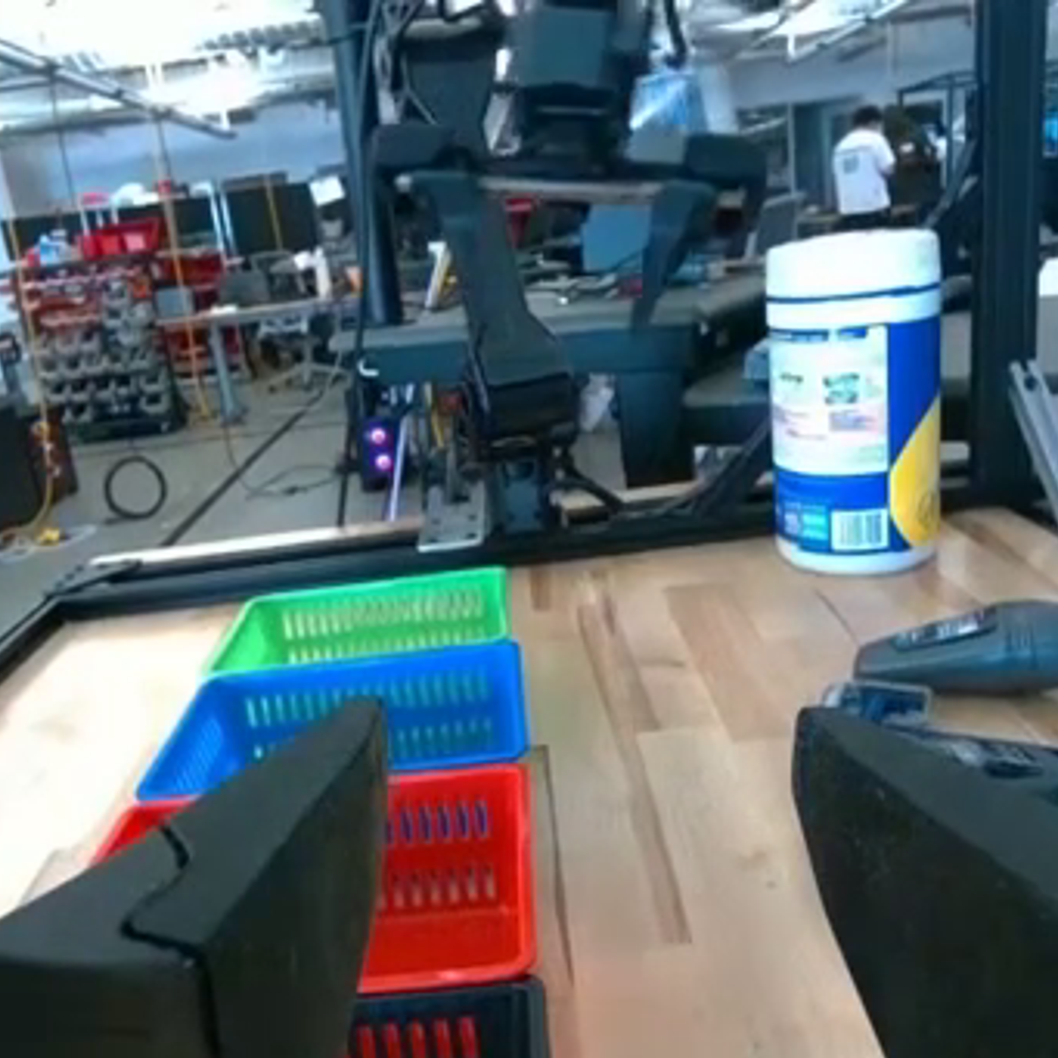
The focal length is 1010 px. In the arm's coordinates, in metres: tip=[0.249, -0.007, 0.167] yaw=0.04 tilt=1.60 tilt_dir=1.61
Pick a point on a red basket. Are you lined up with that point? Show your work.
Red basket: at (420, 935)
Where the gripper would land if it went straight down: below the picture
Error right in the picture ≈ -0.057 m
Error up in the picture ≈ 0.173 m
Picture right, in the arm's axes = (cos(yaw), sin(yaw)) = (cos(0.04), sin(0.04)) = (0.999, 0.040)
Picture up, in the arm's axes = (-sin(yaw), cos(yaw)) = (-0.040, 0.999)
Move = error right × picture right + error up × picture up = -0.057 × (0.999, 0.040) + 0.173 × (-0.040, 0.999) = (-0.064, 0.171) m
New position = tip + move = (0.249, -0.007) + (-0.064, 0.171) = (0.185, 0.164) m
Distance to move = √((-0.064)² + 0.171²) = 0.183 m
Lined up (within 0.02 m)? 0.183 ≥ 0.02, so no
